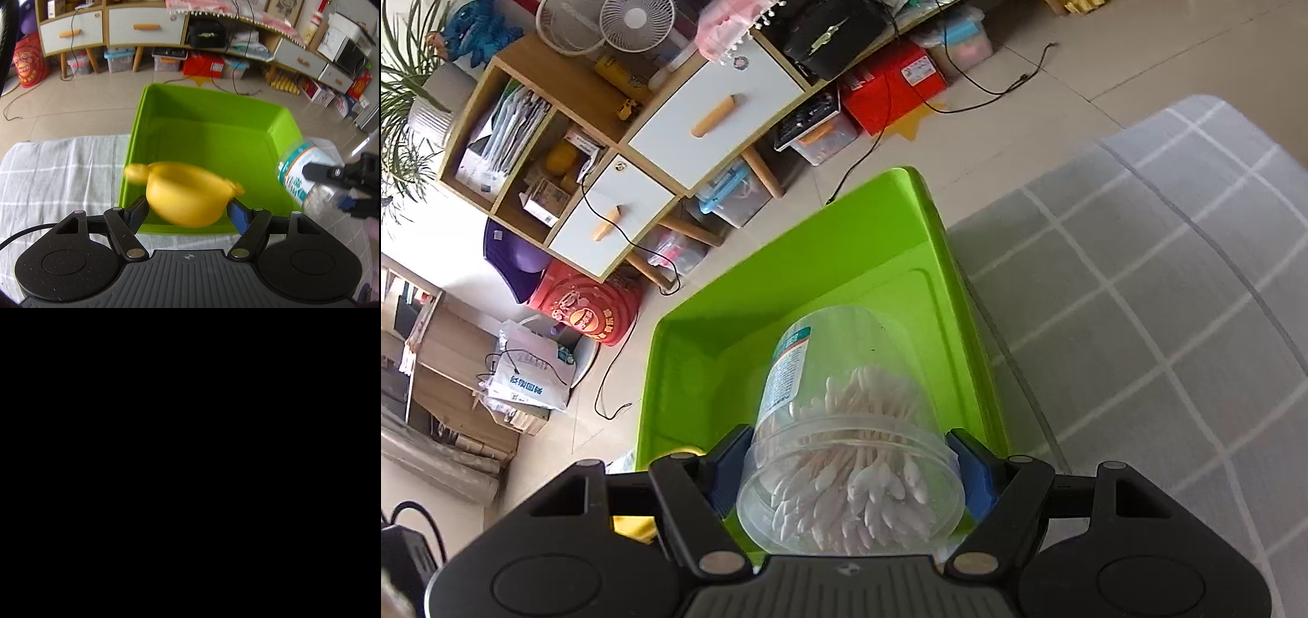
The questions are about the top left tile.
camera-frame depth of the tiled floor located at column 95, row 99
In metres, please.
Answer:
0.726 m
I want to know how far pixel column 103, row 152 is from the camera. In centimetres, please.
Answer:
23.4 cm
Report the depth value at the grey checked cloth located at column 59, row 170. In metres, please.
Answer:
0.203 m
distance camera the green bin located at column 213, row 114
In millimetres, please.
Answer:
282 mm
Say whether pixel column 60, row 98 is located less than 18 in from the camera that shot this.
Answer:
no
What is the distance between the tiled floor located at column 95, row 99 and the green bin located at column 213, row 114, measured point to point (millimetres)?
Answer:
693 mm
